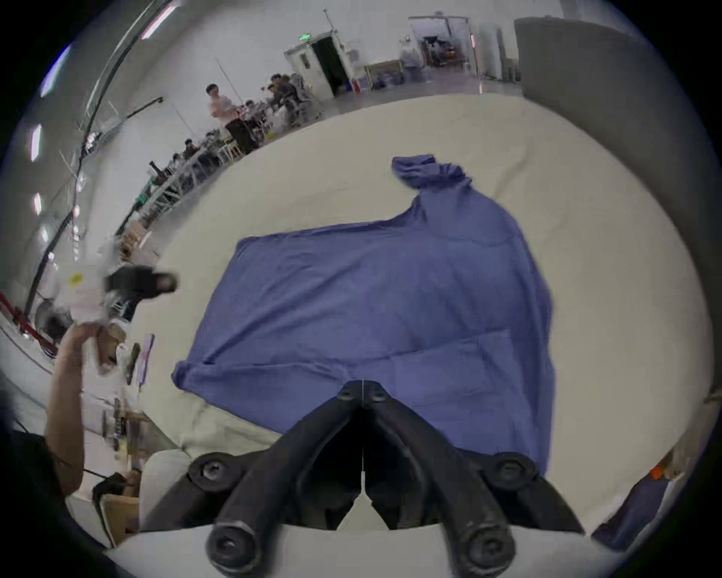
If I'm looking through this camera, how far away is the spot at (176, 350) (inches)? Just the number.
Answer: 14
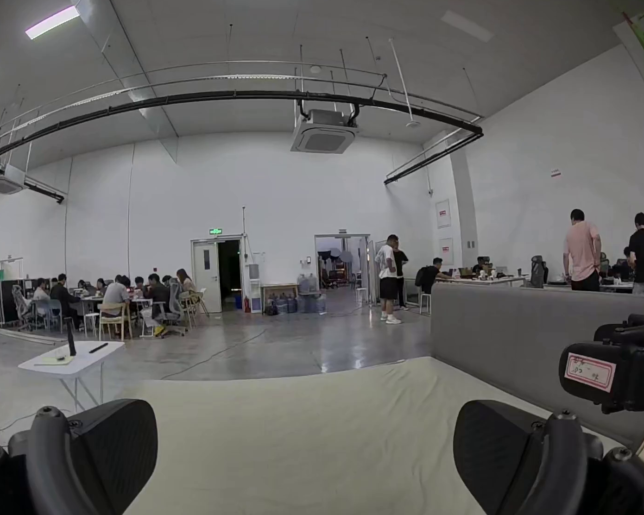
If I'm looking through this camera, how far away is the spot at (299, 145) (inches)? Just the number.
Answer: 170
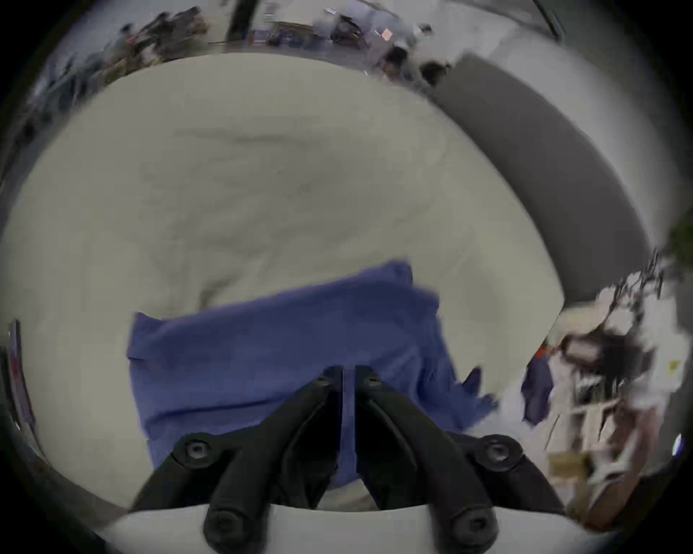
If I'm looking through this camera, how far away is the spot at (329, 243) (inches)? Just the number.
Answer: 8
